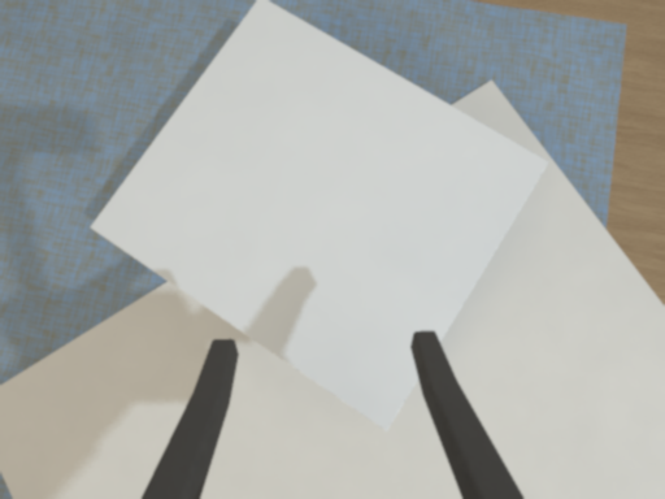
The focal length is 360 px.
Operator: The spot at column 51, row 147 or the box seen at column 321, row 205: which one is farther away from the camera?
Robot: The spot at column 51, row 147
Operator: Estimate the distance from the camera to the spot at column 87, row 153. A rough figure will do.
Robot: 27 centimetres
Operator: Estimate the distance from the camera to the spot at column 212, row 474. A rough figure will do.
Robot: 23 centimetres
